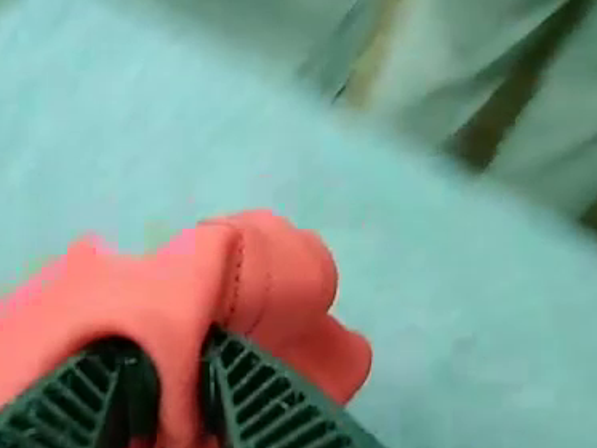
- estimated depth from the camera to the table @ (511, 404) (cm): 39.3
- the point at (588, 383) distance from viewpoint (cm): 40.2
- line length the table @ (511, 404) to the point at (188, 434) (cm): 30.4
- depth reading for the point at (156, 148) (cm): 48.0
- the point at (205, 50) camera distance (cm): 53.4
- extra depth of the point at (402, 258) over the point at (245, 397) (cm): 32.8
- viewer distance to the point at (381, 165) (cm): 47.9
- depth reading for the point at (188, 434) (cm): 12.2
